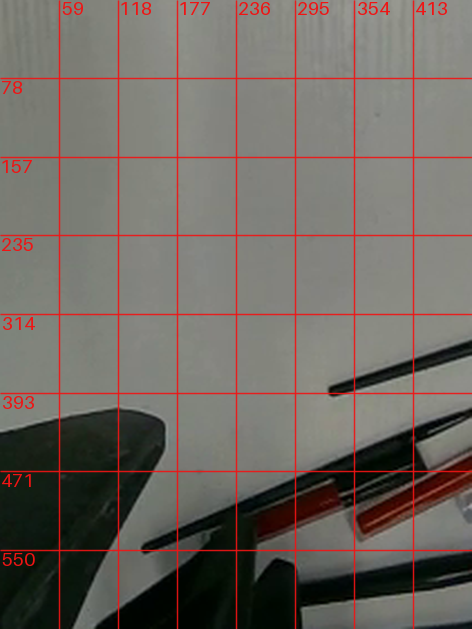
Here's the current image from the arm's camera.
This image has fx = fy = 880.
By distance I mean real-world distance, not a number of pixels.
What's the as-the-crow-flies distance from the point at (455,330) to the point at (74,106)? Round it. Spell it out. Eighteen centimetres.
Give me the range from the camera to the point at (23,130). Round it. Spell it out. Thirty-two centimetres.
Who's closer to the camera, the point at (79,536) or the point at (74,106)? The point at (79,536).
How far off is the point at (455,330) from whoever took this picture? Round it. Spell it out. Thirty-six centimetres.
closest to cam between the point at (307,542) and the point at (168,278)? The point at (168,278).
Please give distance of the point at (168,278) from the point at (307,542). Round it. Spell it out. Fourteen centimetres.
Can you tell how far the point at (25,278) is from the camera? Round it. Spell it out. Thirty-five centimetres.
